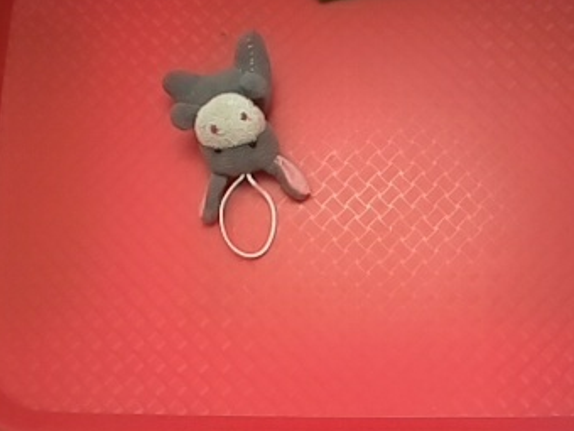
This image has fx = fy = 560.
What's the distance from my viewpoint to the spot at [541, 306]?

27.8 centimeters.

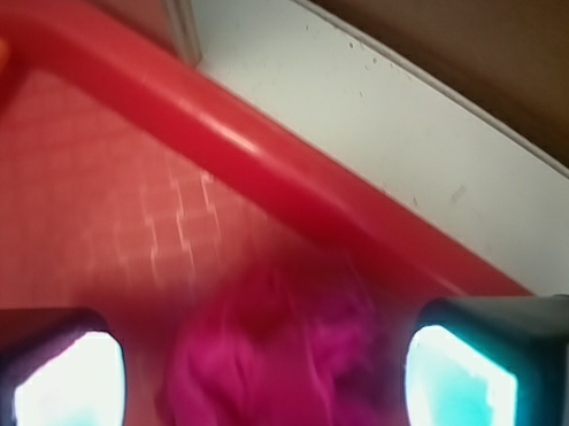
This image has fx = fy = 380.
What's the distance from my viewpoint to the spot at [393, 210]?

9.7 centimeters.

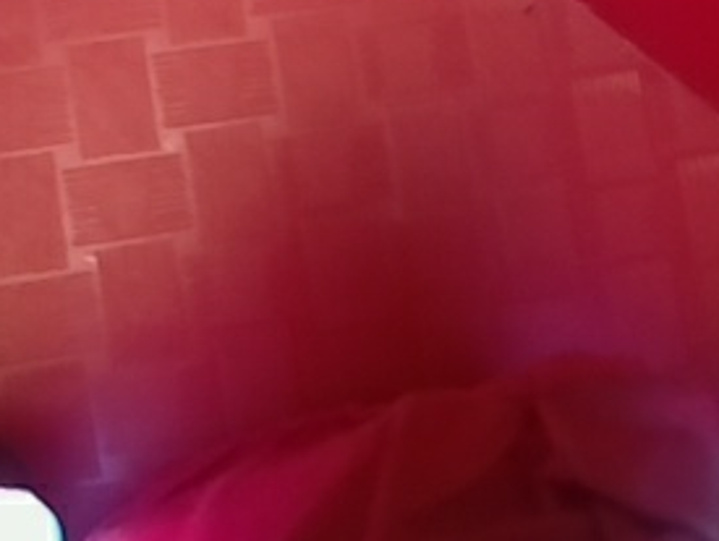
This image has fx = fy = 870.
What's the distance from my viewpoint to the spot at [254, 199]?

8.6 centimeters.

